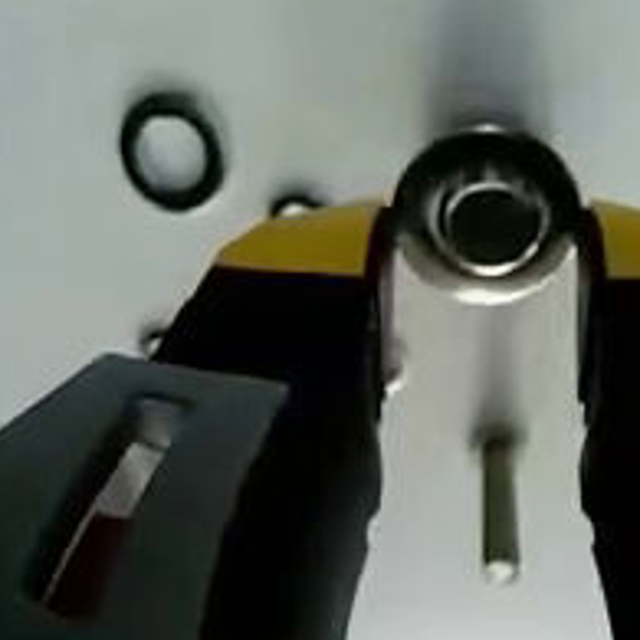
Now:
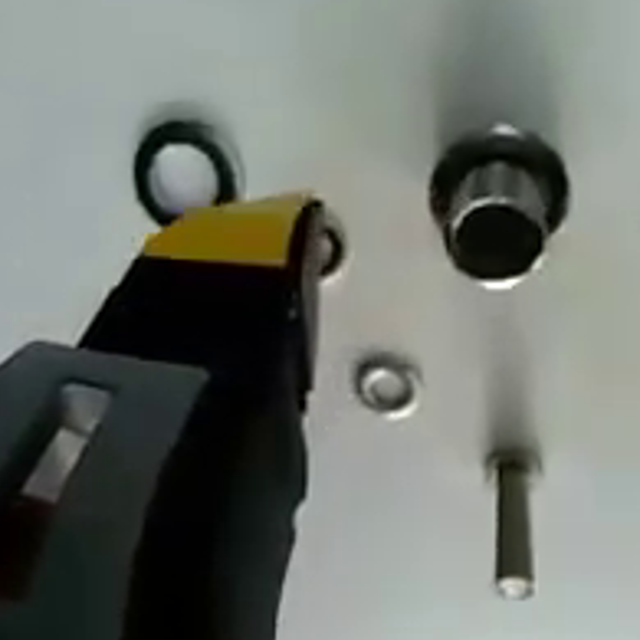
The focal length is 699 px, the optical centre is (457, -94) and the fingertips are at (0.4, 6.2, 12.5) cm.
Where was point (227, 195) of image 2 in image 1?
[215, 169]
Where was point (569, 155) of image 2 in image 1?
[561, 145]
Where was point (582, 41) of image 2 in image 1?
[574, 26]
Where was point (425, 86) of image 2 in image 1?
[412, 66]
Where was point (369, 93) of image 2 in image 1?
[355, 71]
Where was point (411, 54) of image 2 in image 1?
[399, 32]
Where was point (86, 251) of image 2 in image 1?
[75, 229]
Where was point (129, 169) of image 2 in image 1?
[114, 141]
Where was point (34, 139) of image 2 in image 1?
[20, 113]
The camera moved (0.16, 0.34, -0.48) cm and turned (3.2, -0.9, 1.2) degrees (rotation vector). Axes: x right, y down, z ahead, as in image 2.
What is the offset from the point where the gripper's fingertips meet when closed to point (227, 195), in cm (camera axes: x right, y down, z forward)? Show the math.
Same point in image 1: (215, 169)
Lens distortion: too large to triangulate
Estimated depth: about 17.8 cm
Right of the camera: about -6.5 cm
Down from the camera: about 8.2 cm
Offset = (right, down, depth) - fingertips = (-6.5, 8.2, 17.8) - (0.4, 6.2, 12.5) = (-6.9, 2.0, 5.3) cm
Between the fingers? no
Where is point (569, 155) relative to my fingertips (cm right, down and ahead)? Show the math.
Same point in image 1: (561, 145)
Lens distortion: too large to triangulate
Estimated depth: about 17.6 cm
Right of the camera: about 3.0 cm
Down from the camera: about 6.6 cm
Offset = (right, down, depth) - fingertips = (3.0, 6.6, 17.6) - (0.4, 6.2, 12.5) = (2.6, 0.4, 5.1) cm
Between the fingers? no
